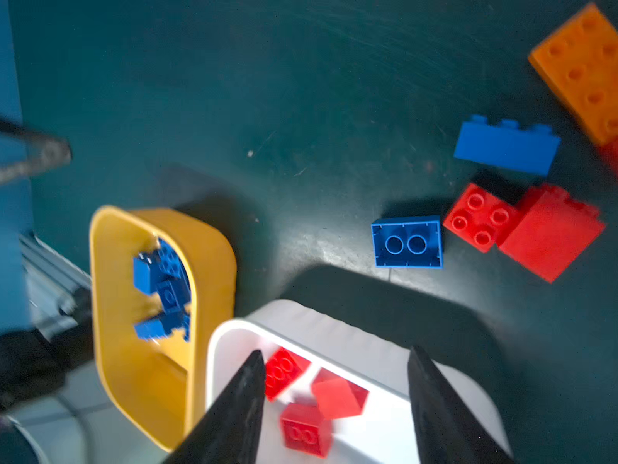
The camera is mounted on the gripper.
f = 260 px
| point [67, 315] vs the red block seen at [550, 233] farther | point [67, 315] |
| point [554, 126]/the orange plate seen at [598, 72] farther from lens | point [554, 126] |
| point [427, 172] or point [230, 413] farther away | point [427, 172] |
